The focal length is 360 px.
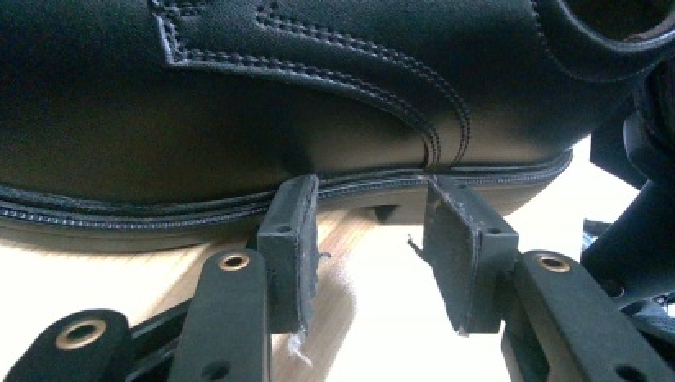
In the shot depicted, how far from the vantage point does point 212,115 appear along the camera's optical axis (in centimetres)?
9.0

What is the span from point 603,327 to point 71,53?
0.110m

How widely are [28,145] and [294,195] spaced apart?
2.26 inches

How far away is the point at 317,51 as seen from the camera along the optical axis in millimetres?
76

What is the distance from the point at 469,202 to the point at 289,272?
0.046m

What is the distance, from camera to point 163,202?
0.311ft

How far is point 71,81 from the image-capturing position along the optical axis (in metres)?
0.078

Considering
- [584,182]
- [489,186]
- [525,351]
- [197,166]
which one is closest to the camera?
[525,351]

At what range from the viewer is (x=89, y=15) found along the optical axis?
0.236 feet

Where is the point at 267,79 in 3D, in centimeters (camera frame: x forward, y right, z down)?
(7.7, -1.5, -2.4)

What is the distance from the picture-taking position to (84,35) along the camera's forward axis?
7.3 cm

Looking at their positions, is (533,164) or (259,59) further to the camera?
(533,164)

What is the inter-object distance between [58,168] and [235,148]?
40 mm

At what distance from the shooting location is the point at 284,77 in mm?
77

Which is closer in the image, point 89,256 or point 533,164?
point 89,256

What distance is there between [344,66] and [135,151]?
2.19 inches

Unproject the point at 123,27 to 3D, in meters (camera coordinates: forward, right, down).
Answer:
(0.074, -0.044, -0.034)

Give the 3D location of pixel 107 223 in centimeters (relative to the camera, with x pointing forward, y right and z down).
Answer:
(8.9, -5.8, 0.8)

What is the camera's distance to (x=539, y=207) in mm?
194

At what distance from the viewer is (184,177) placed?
0.091 meters

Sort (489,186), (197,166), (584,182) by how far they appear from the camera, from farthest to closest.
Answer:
(584,182) → (489,186) → (197,166)

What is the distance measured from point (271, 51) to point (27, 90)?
55 millimetres

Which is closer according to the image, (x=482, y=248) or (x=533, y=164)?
(x=482, y=248)
